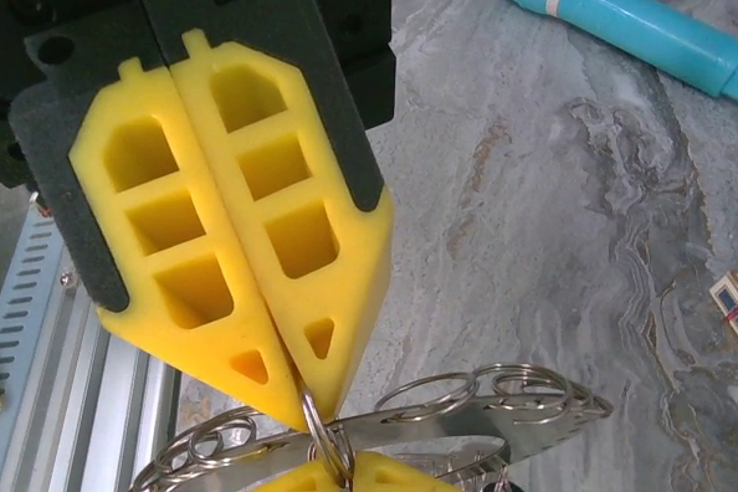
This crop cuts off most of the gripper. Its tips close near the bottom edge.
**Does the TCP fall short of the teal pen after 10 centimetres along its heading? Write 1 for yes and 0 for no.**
1

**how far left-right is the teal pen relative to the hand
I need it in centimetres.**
Estimate: 23.0 centimetres right.

